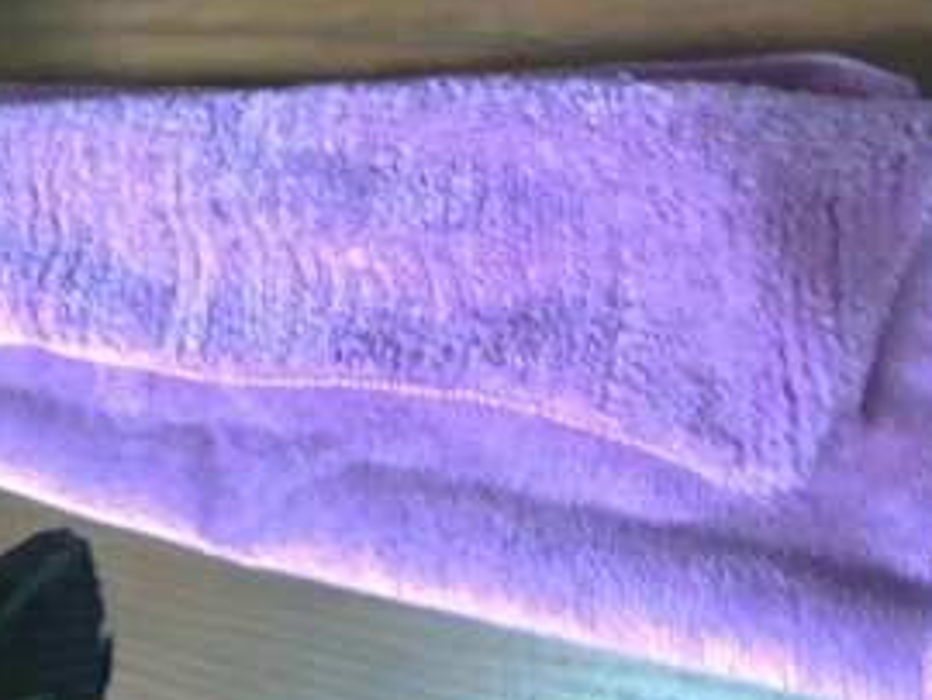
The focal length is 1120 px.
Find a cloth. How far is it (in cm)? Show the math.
Location: (509, 350)
Edges: (396, 597), (449, 76)
Span in the image = √((449 - 396)² + (597 - 76)²) = 524 px
Real span ≈ 10.7 cm
Distance from the camera = focal length × real span / span in the image = 1120 × 10.7 / 524 = 22.9 cm
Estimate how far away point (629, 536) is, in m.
0.208
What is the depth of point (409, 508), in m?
0.234
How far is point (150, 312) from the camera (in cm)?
27.4
